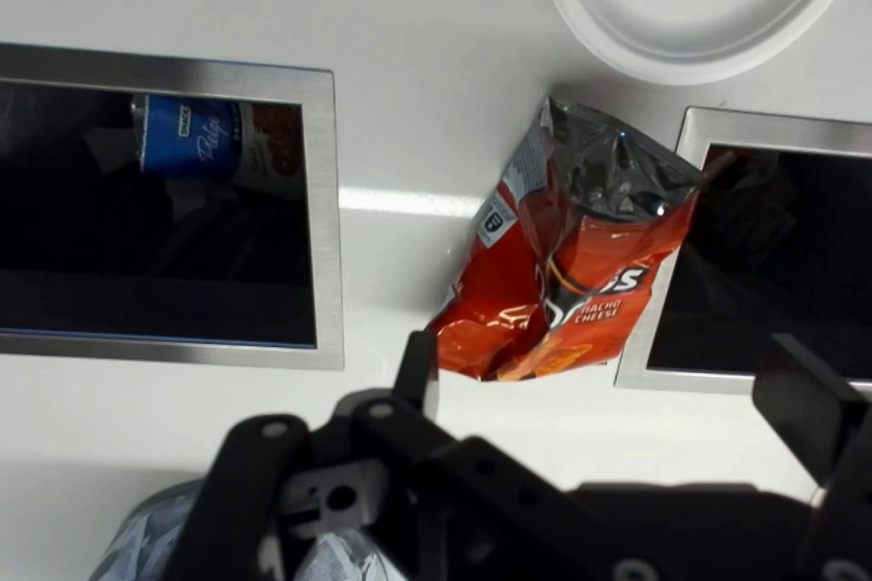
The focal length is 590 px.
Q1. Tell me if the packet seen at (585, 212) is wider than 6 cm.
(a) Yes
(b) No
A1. (a) Yes

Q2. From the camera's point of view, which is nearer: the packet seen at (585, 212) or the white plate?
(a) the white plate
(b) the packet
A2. (b) the packet

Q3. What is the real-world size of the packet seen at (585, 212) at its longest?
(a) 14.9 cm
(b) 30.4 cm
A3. (a) 14.9 cm

